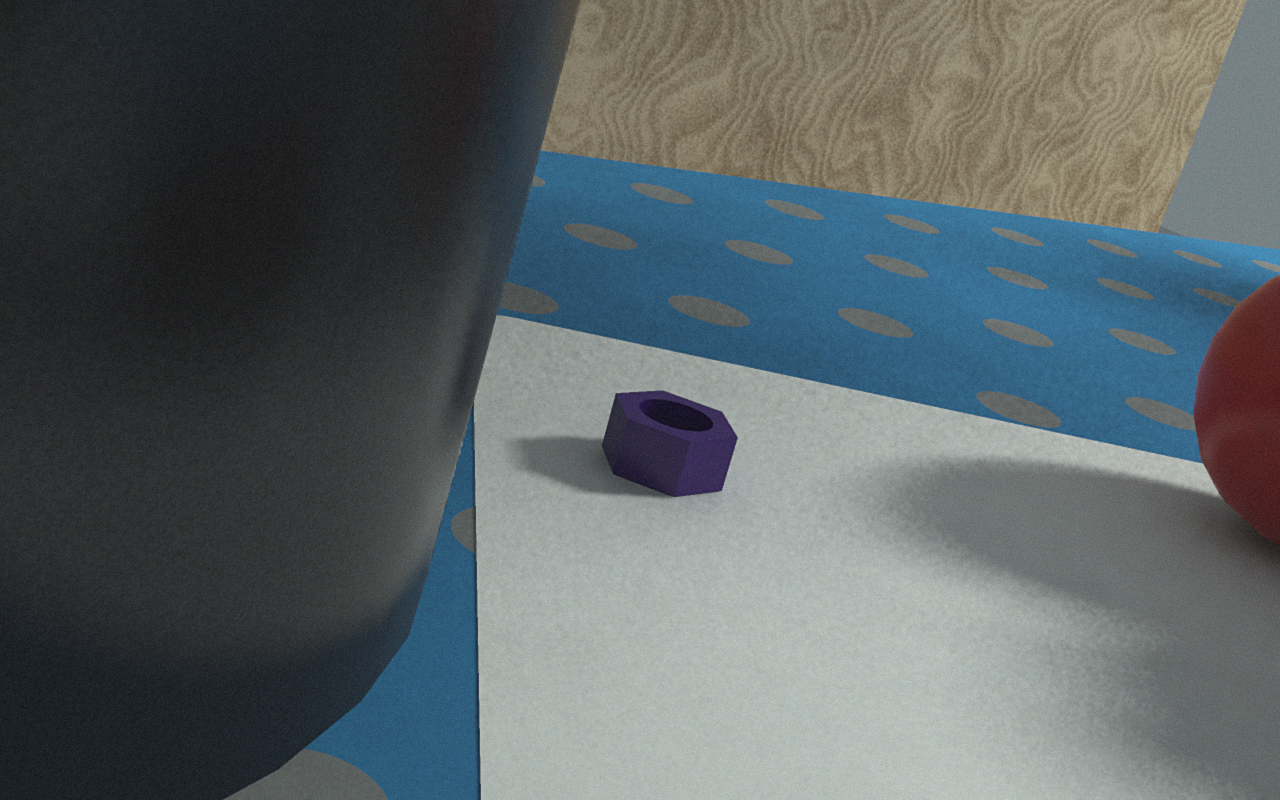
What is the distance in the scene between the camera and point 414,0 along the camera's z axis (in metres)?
0.126

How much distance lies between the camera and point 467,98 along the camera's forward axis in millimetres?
140

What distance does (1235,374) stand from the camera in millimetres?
292

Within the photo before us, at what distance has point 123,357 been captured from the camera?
0.118 metres

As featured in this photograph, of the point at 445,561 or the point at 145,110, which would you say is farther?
the point at 445,561

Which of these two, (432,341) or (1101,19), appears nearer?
(432,341)

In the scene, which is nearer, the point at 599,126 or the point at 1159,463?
the point at 1159,463

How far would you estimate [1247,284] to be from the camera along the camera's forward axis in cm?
59.4

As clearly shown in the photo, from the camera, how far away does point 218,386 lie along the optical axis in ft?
0.414

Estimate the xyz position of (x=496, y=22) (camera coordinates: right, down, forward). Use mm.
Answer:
(-13, -34, 140)

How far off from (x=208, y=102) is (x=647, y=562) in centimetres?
12.6

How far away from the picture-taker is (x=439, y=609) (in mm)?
198

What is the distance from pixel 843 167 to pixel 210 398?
0.553m

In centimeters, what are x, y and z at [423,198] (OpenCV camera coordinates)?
(-2.0, -1.8, 14.0)

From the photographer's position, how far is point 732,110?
614 mm

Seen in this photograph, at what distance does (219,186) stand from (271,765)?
0.067 m
